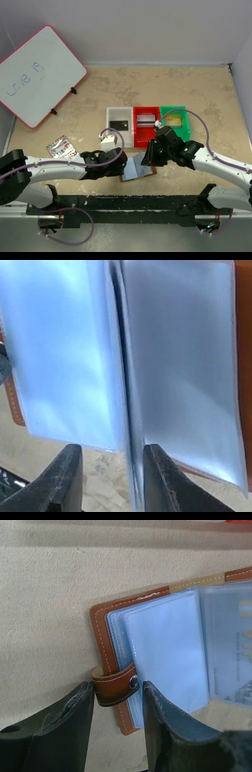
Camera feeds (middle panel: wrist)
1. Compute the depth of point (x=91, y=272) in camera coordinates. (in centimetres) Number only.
18.1
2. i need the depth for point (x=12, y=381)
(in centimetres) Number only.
24.4
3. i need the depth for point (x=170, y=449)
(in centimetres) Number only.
20.0
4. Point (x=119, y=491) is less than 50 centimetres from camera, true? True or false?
true
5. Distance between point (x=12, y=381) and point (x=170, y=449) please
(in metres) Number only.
0.098
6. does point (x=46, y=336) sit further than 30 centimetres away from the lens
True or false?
false
